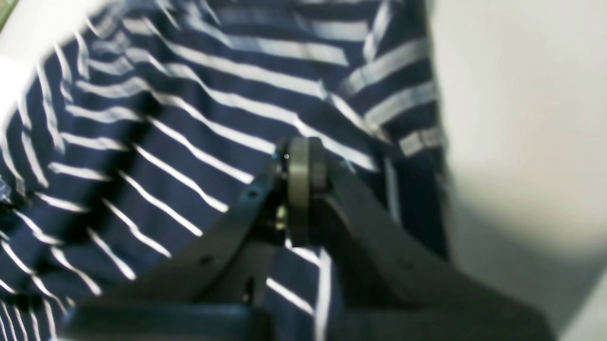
Depth-wise, the surface at (x=312, y=226) or the striped cloth at pixel (x=166, y=118): which comes first?
A: the striped cloth at pixel (x=166, y=118)
B: the surface at (x=312, y=226)
=> B
Estimate the camera's range to the surface at (x=595, y=40).
A: 2.1 in
B: 5.7 in
C: 3.4 in
D: 1.2 in
=> B
Could you check if the surface at (x=515, y=194) is closer to the camera than 4 in?
A: No
B: Yes
=> A
Could you figure out which of the surface at (x=179, y=74) and the surface at (x=210, y=167) is farther away?
A: the surface at (x=210, y=167)
B: the surface at (x=179, y=74)
=> B
Guess how far the surface at (x=117, y=41) is from the lens.
A: 10.6 in
B: 6.1 in
=> A
I need the actual distance from the surface at (x=312, y=226) to the surface at (x=210, y=167), not the on-screen one.
A: 22.8 in
B: 10.7 in
C: 5.1 in
=> C
Let me know the depth of the surface at (x=196, y=70).
A: 5.1 in
B: 1.6 in
C: 2.8 in
D: 9.0 in
=> D
how far is it the striped cloth at pixel (x=166, y=118) to the surface at (x=196, y=70)
A: 3.6 in
B: 2.0 in
=> B
